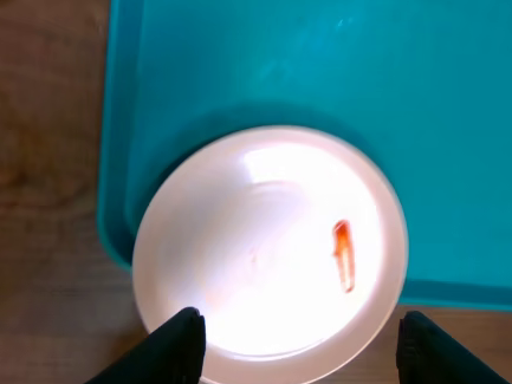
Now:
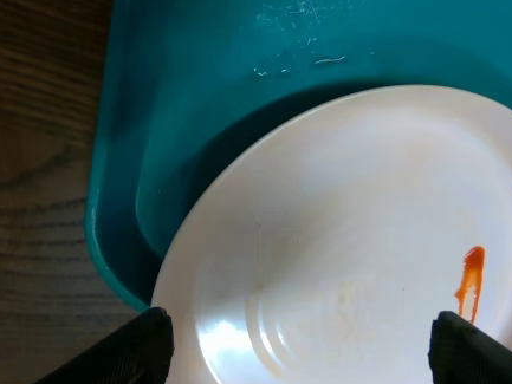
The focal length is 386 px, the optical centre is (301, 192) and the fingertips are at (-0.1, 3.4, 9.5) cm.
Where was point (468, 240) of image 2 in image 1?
[335, 218]
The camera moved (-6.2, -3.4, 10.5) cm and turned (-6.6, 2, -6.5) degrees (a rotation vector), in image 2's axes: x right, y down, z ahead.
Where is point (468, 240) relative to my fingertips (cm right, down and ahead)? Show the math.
Same point in image 1: (335, 218)
Lens distortion: small
Corrected for the turn = (335, 218) rotated by (6.6, -2, 6.5) degrees = (321, 176)
Shift in x = 321 - 468 = -147 px
Pixels from centre = 321 - 301 = 20 px
Depth = (focal length × move right - pixels from centre × move ahead) / shift = (386 × (-6.2) - 20 × 10.5) / (-147) = (-2393.2 - 210) / (-147) = -2603.2 / (-147) = 17.7 cm
Right of the camera = (x - centre x) × depth / focal length = (468 - 301) × 17.7 / 386 = 7.7 cm
Down from the camera = (y - centre y) × depth / focal length = (240 - 192) × 17.7 / 386 = 2.2 cm
From the fingertips = (right, down, depth) - fingertips = (7.7, 2.2, 17.7) - (-0.1, 3.4, 9.5) = (7.8, -1.2, 8.2) cm
If I closed now, would that point be between the fingertips? no
